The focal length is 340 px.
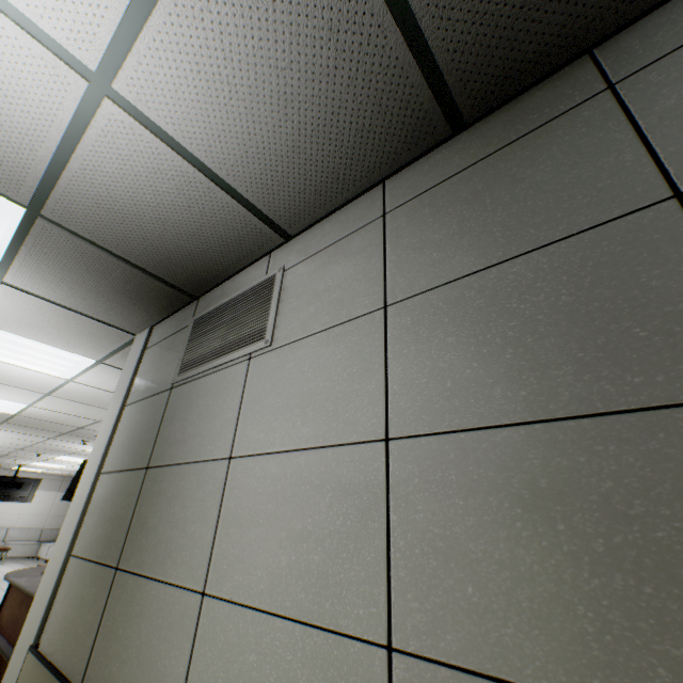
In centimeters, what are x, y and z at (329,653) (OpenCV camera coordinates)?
(-3, 82, 89)

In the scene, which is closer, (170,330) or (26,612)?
(170,330)

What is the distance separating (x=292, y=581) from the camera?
1.05 m

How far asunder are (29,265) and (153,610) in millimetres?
2252

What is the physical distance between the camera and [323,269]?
164cm

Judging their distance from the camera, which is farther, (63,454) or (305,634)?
(63,454)

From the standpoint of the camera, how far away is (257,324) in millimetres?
1784

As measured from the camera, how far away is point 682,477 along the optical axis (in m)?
0.62

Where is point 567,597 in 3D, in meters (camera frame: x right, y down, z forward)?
(0.43, 0.49, 0.65)

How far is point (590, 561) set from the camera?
651 mm

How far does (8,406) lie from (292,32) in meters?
7.10

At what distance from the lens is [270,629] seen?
104 cm

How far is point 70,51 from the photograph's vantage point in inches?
47.5

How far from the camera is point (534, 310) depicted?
91 centimetres

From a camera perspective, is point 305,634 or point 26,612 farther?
point 26,612

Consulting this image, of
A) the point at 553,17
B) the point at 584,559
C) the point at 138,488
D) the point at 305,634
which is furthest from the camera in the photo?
the point at 138,488

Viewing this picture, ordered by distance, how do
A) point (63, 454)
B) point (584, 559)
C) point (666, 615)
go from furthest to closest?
1. point (63, 454)
2. point (584, 559)
3. point (666, 615)

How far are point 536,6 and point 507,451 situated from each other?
51.9 inches

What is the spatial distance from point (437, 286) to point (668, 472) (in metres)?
0.73

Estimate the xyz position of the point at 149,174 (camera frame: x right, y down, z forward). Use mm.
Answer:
(-911, -794, 1624)

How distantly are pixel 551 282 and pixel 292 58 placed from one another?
1.14m

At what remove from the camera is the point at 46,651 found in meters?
1.87

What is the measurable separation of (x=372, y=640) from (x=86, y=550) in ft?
6.81
